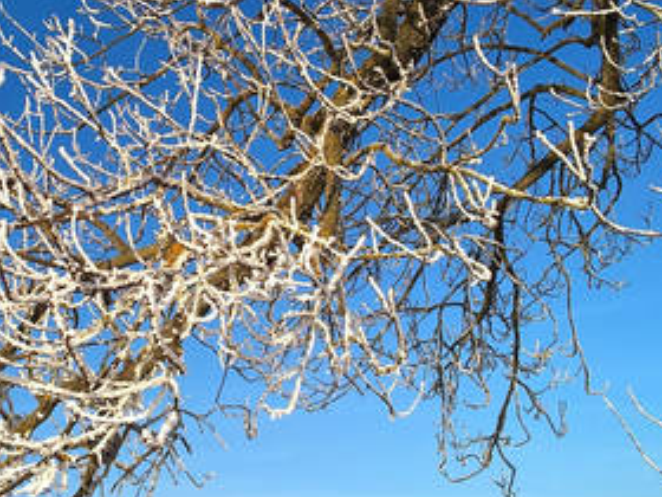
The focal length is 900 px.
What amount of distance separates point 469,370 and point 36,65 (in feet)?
12.9

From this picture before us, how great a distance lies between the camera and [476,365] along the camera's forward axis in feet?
21.2

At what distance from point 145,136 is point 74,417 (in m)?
1.20

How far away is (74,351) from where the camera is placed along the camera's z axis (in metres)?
2.63

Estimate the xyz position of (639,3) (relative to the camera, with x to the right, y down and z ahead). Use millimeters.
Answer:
(941, -761, 2972)

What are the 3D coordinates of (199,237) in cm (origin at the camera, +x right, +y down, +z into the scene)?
(-47, -4, 318)

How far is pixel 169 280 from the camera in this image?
127 inches

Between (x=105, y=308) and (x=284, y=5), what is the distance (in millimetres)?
2225

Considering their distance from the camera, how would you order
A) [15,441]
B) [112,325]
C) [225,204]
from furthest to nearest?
[225,204], [112,325], [15,441]

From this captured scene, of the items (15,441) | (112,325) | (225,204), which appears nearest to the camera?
(15,441)

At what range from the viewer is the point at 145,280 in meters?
2.84

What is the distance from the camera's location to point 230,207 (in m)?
3.47

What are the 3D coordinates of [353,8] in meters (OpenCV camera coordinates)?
(0.12, -1.33, 5.05)

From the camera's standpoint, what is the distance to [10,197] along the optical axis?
2937 mm

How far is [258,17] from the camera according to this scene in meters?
5.05

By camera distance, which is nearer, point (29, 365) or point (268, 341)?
point (29, 365)

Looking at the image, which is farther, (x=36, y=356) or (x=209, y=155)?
(x=209, y=155)

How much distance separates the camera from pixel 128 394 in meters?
2.74

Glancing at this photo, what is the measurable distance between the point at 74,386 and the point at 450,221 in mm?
3043

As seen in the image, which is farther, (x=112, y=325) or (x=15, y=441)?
(x=112, y=325)

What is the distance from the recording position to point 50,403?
3620mm

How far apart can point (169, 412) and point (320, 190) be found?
1323 millimetres

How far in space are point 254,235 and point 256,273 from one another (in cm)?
68
